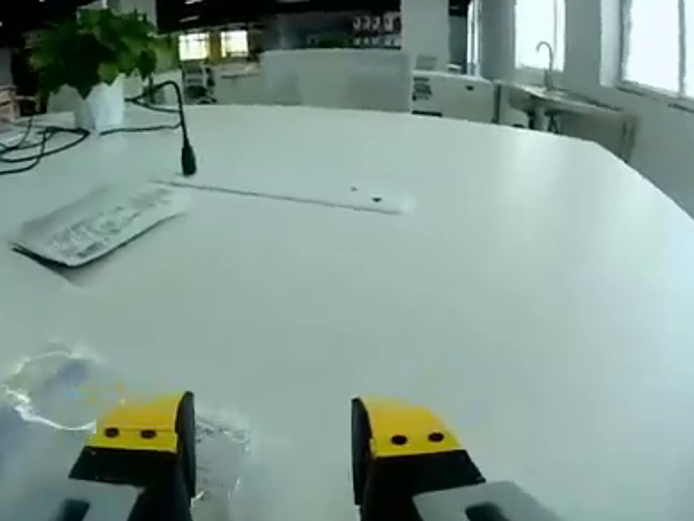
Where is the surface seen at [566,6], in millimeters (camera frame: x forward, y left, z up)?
(1693, -1476, 1509)

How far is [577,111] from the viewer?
119.3 cm

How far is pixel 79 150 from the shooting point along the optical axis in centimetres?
54.9

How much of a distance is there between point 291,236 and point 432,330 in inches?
5.62

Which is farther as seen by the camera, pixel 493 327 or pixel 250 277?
pixel 250 277

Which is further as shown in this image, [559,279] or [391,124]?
[391,124]

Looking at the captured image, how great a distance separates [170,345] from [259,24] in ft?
18.56

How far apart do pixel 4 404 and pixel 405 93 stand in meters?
1.00

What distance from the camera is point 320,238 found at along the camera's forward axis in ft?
0.99

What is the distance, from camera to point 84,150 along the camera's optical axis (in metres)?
0.55

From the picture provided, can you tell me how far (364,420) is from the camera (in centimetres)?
9.6

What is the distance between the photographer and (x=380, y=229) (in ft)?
1.06

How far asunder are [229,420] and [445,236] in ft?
0.75

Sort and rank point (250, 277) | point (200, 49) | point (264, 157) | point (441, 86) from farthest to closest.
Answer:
point (200, 49), point (441, 86), point (264, 157), point (250, 277)

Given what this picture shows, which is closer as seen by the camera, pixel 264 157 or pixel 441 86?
pixel 264 157

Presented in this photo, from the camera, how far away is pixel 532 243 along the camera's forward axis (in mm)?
308

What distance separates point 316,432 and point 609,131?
170.0cm

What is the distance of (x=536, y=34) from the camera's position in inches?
99.42

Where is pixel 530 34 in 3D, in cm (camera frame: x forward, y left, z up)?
(265.6, -173.4, 191.3)

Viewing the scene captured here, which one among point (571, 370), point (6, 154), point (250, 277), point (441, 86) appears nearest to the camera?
point (571, 370)

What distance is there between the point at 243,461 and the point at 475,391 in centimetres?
11.2

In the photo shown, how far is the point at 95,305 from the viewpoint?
0.674ft

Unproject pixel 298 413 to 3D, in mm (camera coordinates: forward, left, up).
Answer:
(161, 20, -69)
